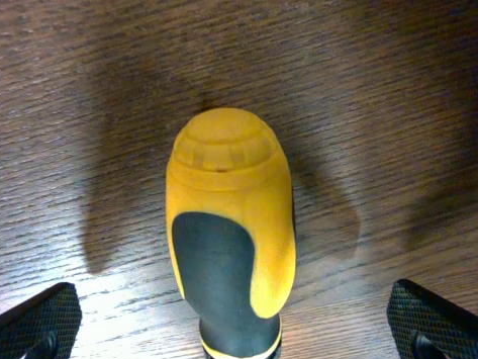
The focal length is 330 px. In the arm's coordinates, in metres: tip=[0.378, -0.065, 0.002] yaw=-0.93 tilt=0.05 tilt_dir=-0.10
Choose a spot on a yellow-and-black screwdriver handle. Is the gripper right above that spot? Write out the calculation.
Yellow-and-black screwdriver handle: at (229, 212)
Where the gripper would land: (233, 298)
Error right in the image ≈ -0.002 m
Error up in the image ≈ 0.039 m
Image right, in the arm's axes = (cos(yaw), sin(yaw)) = (cos(-0.93), sin(-0.93)) = (0.598, -0.802)
Image up, in the arm's axes = (-sin(yaw), cos(yaw)) = (0.802, 0.598)
Move = error right * image right + error up * image up = -0.002 * (0.598, -0.802) + 0.039 * (0.802, 0.598) = (0.030, 0.025) m
New position = tip + move = (0.378, -0.065) + (0.030, 0.025) = (0.408, -0.040) m
Distance to move = sqrt(0.030^2 + 0.025^2) = 0.039 m
Lined up (within 0.02 m)? 0.039 >= 0.02, so no
